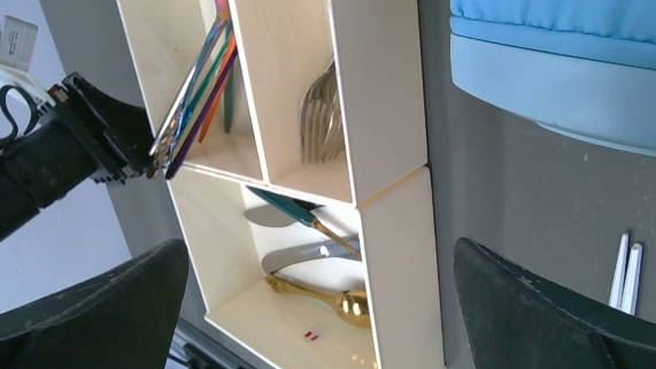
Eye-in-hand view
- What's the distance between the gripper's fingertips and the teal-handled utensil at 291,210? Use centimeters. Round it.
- The distance from the fingertips to the teal-handled utensil at 291,210 is 22 cm.
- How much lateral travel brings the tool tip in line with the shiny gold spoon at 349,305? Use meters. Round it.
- The left-right offset of the shiny gold spoon at 349,305 with respect to the end effector is 0.02 m to the right.
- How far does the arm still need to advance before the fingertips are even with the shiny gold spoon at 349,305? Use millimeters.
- The fingertips would draw even with the shiny gold spoon at 349,305 after a forward move of 79 mm.
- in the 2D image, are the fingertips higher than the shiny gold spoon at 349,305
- Yes.
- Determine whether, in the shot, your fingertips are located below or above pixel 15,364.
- In the shot, the fingertips are above pixel 15,364.
